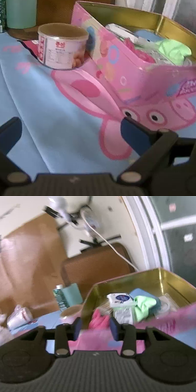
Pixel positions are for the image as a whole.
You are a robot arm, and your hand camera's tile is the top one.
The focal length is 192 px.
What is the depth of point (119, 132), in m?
0.206
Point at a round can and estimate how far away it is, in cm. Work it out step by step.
Pixel: (61, 46)
Edges: (37, 45), (85, 47)
Size in pixels = √((85 - 37)² + (47 - 45)²) = 48 px
True size ≈ 7.7 cm
Distance from the camera = focal length × true size / size in pixels = 192 × 7.7 / 48 = 30.8 cm
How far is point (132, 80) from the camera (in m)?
0.241
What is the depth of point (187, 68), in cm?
24.3
